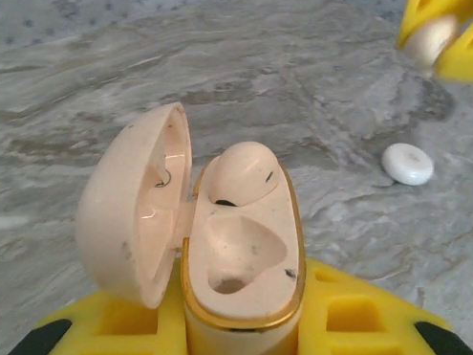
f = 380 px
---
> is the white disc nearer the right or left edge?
right
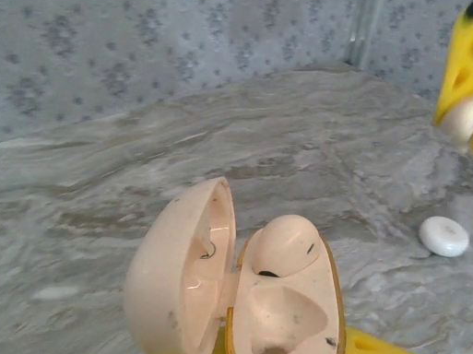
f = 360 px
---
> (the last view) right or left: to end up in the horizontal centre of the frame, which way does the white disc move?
left
